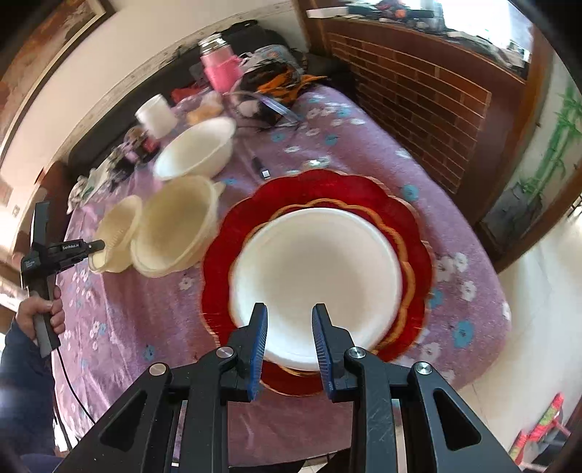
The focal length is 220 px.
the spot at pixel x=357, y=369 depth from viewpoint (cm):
7
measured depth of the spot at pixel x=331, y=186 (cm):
22
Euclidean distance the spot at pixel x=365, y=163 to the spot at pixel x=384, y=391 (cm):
26
